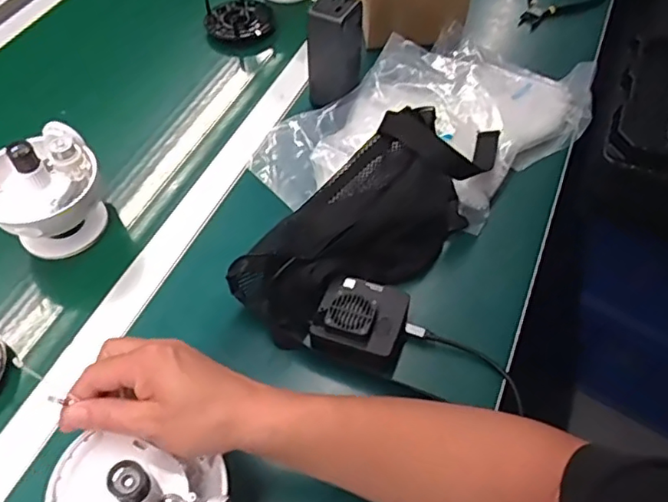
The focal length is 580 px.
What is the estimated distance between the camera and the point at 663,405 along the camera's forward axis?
3.678 feet

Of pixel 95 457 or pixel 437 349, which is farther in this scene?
pixel 437 349

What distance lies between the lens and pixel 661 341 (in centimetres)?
101.4

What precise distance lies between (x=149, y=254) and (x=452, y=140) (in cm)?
35.3

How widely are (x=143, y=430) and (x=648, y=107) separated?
660 mm

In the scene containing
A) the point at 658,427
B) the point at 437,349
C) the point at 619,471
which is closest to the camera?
the point at 619,471

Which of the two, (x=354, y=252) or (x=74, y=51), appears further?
(x=74, y=51)

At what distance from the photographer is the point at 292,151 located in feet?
2.155

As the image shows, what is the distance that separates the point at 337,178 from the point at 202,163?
0.195m

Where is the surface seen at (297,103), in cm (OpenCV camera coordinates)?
(-4.5, -18.1, 72.4)

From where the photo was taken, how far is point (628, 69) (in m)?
0.720

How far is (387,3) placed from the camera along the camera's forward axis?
722mm

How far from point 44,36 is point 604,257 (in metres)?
0.876

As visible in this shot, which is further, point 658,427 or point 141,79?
point 658,427

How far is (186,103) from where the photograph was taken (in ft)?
2.409

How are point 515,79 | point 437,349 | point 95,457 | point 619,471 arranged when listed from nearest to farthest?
point 619,471
point 95,457
point 437,349
point 515,79

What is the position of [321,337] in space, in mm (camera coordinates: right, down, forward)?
(-11, 76, 506)

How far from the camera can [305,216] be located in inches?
21.77

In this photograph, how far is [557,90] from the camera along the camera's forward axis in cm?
68.3

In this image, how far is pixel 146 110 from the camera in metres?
0.756

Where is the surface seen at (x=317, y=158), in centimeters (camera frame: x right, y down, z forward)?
(-1.7, -9.9, 62.9)

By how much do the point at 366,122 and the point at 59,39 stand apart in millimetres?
496

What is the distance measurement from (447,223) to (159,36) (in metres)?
0.505
